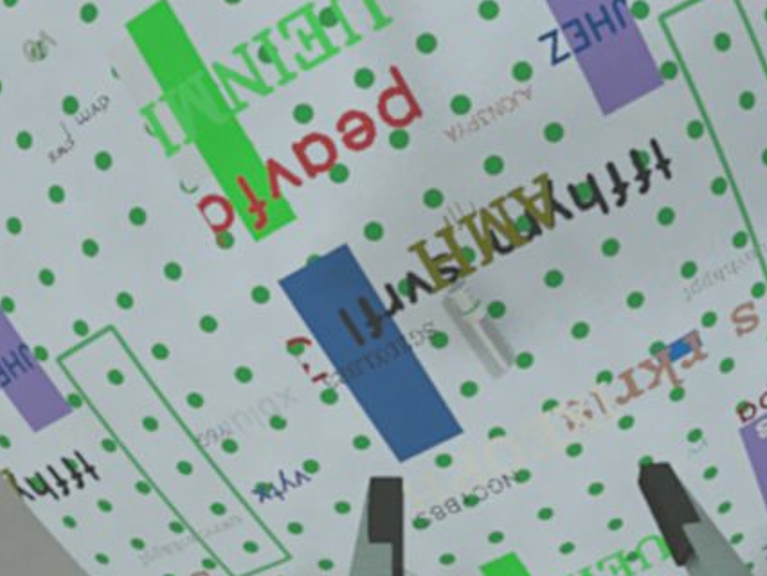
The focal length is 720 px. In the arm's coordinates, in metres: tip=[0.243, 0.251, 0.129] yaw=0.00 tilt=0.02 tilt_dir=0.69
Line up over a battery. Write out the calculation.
Battery: at (481, 324)
Spot straight below the gripper: (470, 298)
Error right in the image ≈ 0.005 m
Error up in the image ≈ -0.012 m
Image right, in the arm's axes = (cos(yaw), sin(yaw)) = (cos(0.00), sin(0.00)) = (1.000, 0.000)
Image up, in the arm's axes = (-sin(yaw), cos(yaw)) = (0.000, 1.000)
Move = error right · image right + error up · image up = 0.005 · (1.000, 0.000) + (-0.012) · (0.000, 1.000) = (0.005, -0.012) m
Target = tip + move = (0.243, 0.251) + (0.005, -0.012) = (0.248, 0.239) m
Distance to move = √(0.005² + (-0.012)²) = 0.013 m
Lined up to begin with (within 0.02 m)? 0.013 < 0.02, so yes
